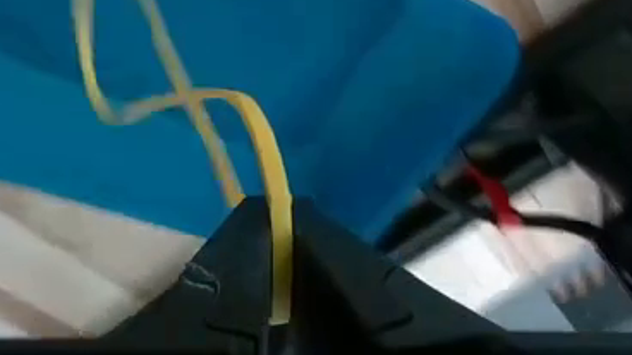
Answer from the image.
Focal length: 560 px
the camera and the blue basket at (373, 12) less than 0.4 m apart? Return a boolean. True
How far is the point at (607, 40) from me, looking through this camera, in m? 0.264 m
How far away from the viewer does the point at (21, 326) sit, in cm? 32.4 cm
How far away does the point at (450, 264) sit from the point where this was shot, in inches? 14.4 in
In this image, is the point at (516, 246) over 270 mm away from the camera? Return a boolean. True
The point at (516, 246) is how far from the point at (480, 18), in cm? 20.0 cm
